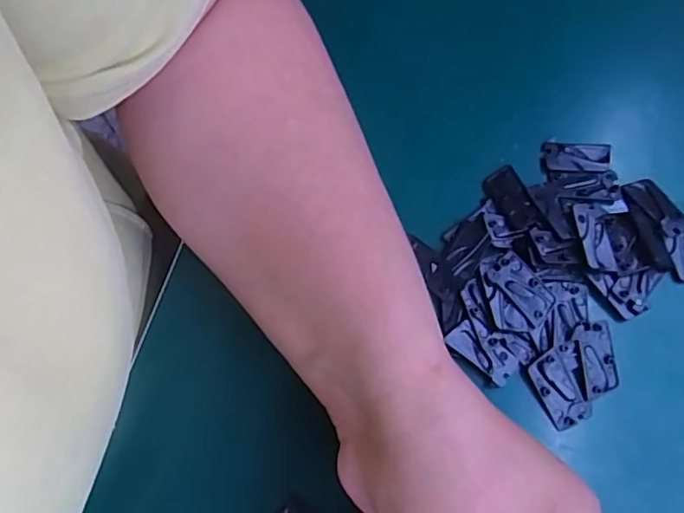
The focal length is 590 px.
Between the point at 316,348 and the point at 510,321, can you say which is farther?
the point at 510,321

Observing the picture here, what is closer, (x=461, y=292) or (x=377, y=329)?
(x=377, y=329)

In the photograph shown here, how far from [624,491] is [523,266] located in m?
0.108

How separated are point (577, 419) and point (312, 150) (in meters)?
0.169

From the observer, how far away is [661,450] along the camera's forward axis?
265 mm

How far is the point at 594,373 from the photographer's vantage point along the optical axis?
0.270 metres

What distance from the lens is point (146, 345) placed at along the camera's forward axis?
0.923 ft

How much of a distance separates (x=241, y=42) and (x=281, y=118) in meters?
0.035

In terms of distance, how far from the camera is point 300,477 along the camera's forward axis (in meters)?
0.264

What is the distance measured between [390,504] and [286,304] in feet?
0.265

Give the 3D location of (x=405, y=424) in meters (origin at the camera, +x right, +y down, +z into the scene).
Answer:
(0.021, 0.055, 0.192)

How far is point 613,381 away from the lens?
272 mm

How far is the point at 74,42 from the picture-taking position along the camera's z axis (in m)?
0.181

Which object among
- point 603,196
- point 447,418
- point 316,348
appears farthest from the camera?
point 603,196

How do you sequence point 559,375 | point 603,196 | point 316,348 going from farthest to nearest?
point 603,196
point 559,375
point 316,348

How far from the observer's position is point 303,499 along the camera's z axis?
259 mm

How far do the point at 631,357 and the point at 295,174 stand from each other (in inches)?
7.12

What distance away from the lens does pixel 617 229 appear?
0.290 meters

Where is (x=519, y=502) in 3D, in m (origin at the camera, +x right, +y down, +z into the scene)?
(0.056, 0.077, 0.185)

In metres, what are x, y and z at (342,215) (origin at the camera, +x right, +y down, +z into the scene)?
(0.000, -0.015, 0.217)

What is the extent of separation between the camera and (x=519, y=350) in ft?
0.901

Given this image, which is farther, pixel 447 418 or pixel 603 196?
pixel 603 196

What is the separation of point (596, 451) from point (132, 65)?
0.814ft
